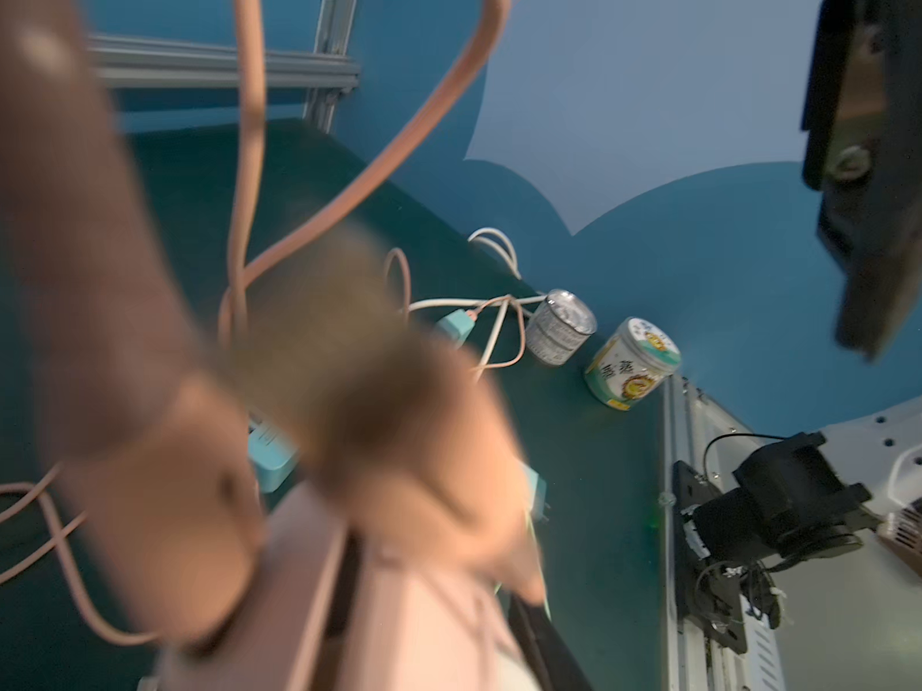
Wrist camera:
Query: In a straight line, how far is the can near (x=636, y=358) from the fingertips (cm)?
Result: From the fingertips, the distance to the can near (x=636, y=358) comes to 44.3 cm.
